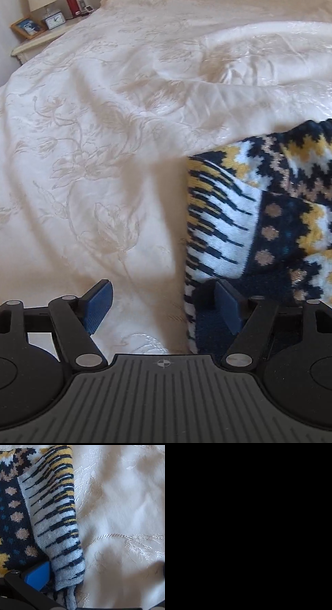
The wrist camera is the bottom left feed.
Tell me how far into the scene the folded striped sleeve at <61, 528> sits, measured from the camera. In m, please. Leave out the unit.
0.133
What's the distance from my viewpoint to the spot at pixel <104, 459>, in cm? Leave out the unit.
17.9
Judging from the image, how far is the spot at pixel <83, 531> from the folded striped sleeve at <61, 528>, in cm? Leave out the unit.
2.4
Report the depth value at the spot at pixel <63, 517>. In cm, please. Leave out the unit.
13.5
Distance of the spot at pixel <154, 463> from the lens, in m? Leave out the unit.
0.164
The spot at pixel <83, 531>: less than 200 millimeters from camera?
Yes.
